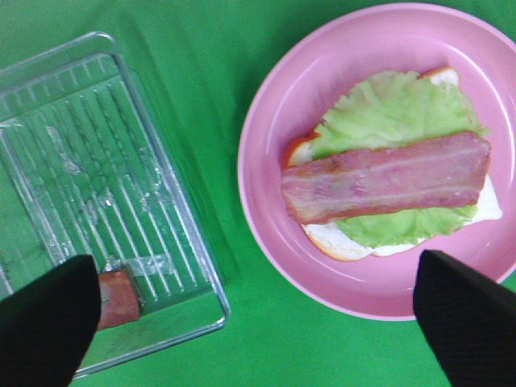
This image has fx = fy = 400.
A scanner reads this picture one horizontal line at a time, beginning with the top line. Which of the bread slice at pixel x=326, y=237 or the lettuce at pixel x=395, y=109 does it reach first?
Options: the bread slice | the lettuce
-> the lettuce
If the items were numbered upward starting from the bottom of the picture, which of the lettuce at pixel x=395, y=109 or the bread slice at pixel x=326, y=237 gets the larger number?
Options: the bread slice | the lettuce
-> the lettuce
